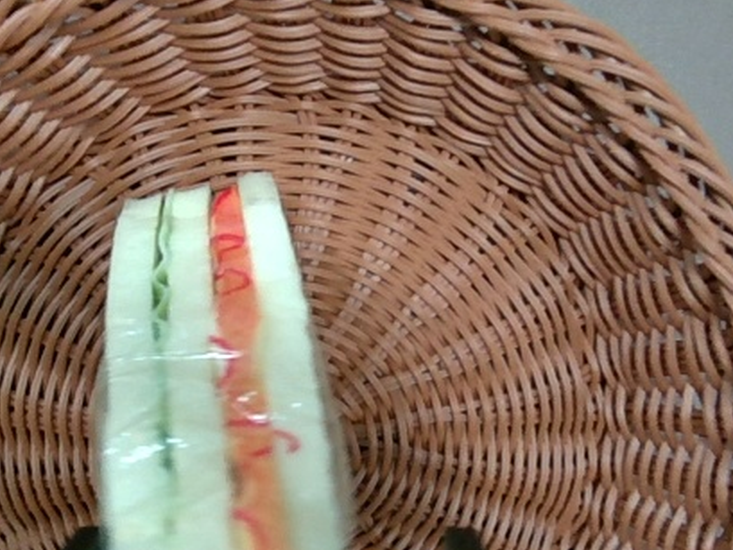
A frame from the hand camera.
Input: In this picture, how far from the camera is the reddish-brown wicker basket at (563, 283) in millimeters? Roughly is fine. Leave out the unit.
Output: 233
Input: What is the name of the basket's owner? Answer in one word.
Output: Unknown
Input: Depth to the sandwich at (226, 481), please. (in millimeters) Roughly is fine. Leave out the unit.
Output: 150
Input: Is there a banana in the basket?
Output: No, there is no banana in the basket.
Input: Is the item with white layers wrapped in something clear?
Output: Yes, clear plastic wrap.
